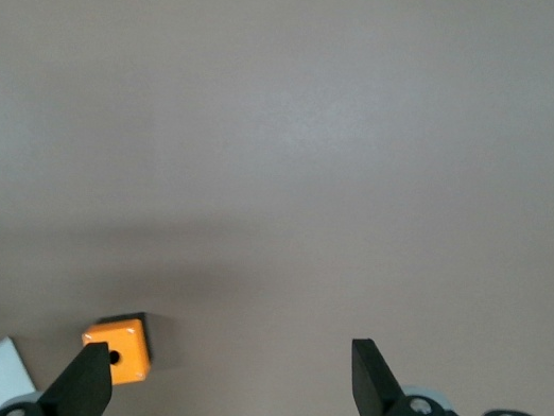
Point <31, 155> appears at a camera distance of 23.0 inches.
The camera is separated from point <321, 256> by 24.6 inches.
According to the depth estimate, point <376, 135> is 24.0 inches from the camera.
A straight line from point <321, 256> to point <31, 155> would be 17.9 inches long.
